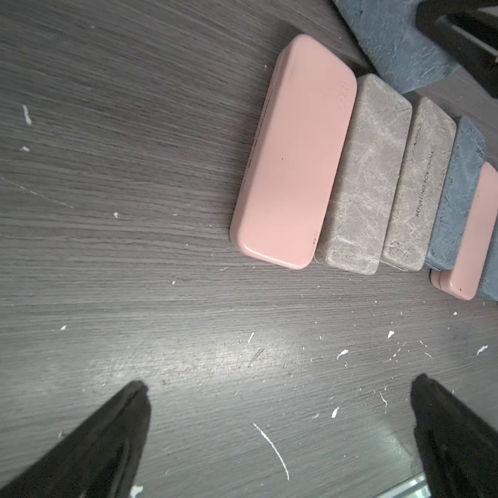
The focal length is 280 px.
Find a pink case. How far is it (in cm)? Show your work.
Position in the image: (292, 163)
Opposite edges: (266, 260), (325, 47)
Apparent size = √((325 − 266)² + (260 − 47)²) = 221 px
Real size ≈ 15.7 cm
Depth = focal length × real size / apparent size = 280 × 15.7 / 221 = 19.9 cm
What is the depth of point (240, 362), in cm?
23.5
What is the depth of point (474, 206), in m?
0.345
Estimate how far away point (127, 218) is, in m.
0.186
